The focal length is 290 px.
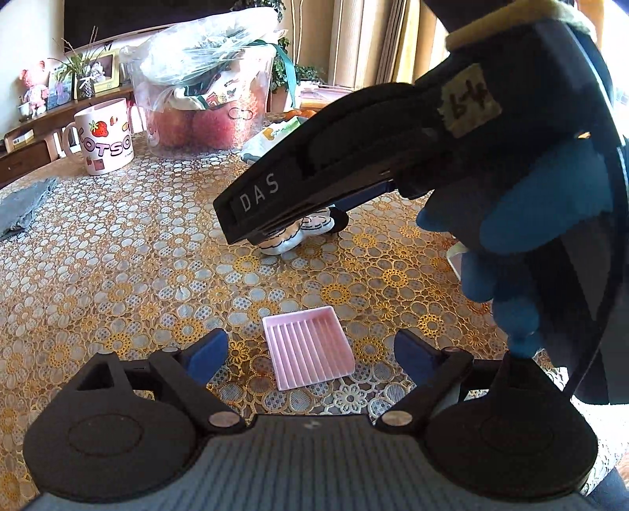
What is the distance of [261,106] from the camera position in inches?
15.35

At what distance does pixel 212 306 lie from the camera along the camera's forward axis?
178mm

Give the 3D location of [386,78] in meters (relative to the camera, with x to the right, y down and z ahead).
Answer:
(0.422, -1.031, 1.383)

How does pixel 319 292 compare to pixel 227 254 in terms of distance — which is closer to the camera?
pixel 319 292

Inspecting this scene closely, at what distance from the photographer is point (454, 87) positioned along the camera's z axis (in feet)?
0.180

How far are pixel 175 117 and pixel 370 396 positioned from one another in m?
0.384

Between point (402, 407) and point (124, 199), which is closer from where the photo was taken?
point (402, 407)

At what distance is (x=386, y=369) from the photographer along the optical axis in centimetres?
15.4

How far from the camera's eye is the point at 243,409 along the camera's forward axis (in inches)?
5.15

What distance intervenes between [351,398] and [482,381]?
0.076 m

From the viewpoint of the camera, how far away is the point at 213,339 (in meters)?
0.116

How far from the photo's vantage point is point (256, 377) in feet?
0.476

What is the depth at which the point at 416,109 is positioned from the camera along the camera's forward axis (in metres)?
0.061

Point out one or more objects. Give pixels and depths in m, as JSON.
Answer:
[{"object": "toy", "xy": [291, 238], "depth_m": 0.205}, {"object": "pink ridged tray", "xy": [309, 348], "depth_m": 0.157}]

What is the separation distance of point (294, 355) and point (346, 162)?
0.113 m

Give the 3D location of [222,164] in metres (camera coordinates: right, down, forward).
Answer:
(-0.110, -0.121, 0.341)

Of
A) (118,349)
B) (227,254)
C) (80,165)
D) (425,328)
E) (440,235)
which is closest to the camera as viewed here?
(118,349)

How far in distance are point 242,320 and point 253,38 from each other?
0.381 metres
